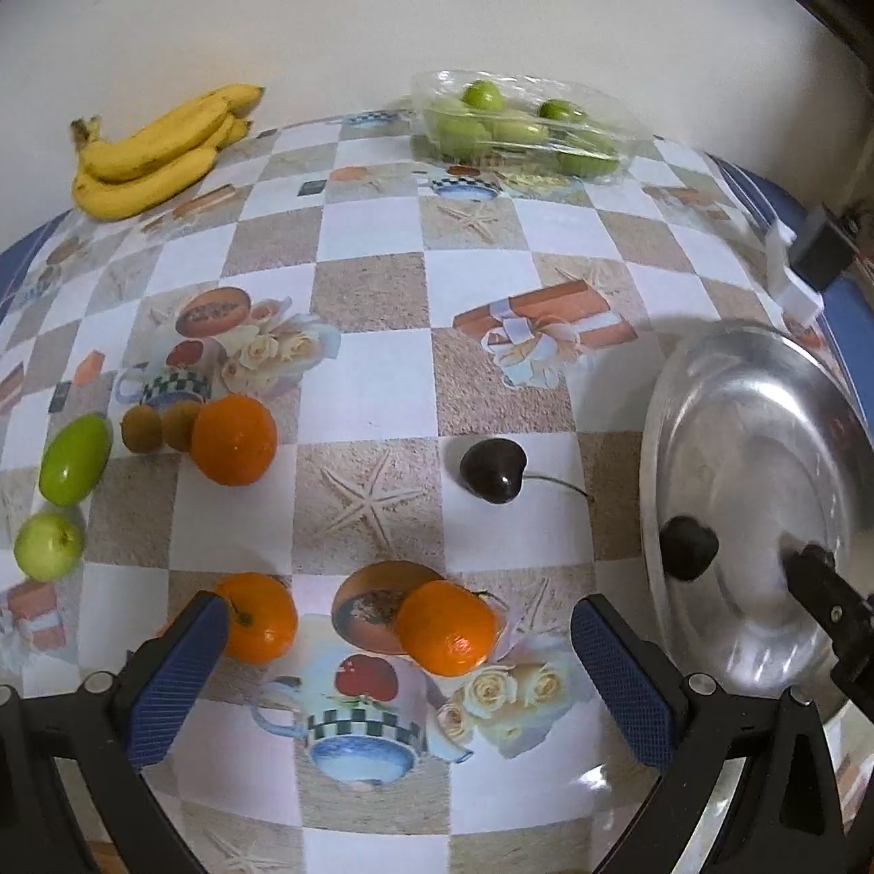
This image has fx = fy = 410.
Does moving the dark cherry near (492, 469) a short way to the right in the image take it farther from the green oval fruit near (75, 459)?
yes

If you cut the photo vertically between the green apple near (48, 545) and the orange near (445, 627), would the orange near (445, 627) be on the right-hand piece?
yes

After turning this image a quarter turn clockwise, is the green oval fruit near (75, 459) below or above the dark cherry near (492, 469)?
above

If the items were listed from top to bottom as they appear in the image, would the orange near (445, 627) come after the dark cherry near (492, 469)?
yes

